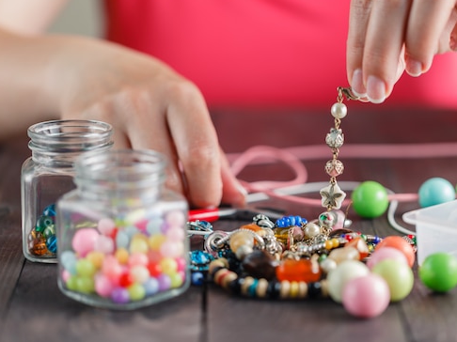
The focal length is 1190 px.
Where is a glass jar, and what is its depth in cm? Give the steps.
Position in the image: (122, 232)
Endpoints: (118, 151), (124, 307)
Apparent span = √((124 − 118)² + (307 − 151)²) = 156 px
Actual span ≈ 7.5 cm
Distance from the camera = focal length × actual span ÷ apparent span = 1190 × 7.5 ÷ 156 = 57.2 cm
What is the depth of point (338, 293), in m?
0.564
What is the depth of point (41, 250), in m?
0.635
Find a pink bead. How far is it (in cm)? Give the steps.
Position in the image: (366, 296)
Endpoints: (342, 303), (388, 289)
Apparent span = √((388 − 342)² + (303 − 289)²) = 48 px
Actual span ≈ 2.2 cm
Distance from the camera = focal length × actual span ÷ apparent span = 1190 × 2.2 ÷ 48 = 54.5 cm
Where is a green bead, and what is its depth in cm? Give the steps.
Position in the image: (396, 277)
Endpoints: (384, 260), (407, 294)
Apparent span = √((407 − 384)² + (294 − 260)²) = 41 px
Actual span ≈ 2.0 cm
Distance from the camera = focal length × actual span ÷ apparent span = 1190 × 2.0 ÷ 41 = 58.0 cm
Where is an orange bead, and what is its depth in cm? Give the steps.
Position in the image: (298, 271)
Endpoints: (275, 270), (321, 272)
Apparent span = √((321 − 275)² + (272 − 270)²) = 46 px
Actual span ≈ 2.2 cm
Distance from the camera = focal length × actual span ÷ apparent span = 1190 × 2.2 ÷ 46 = 56.9 cm
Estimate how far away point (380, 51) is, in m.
0.616
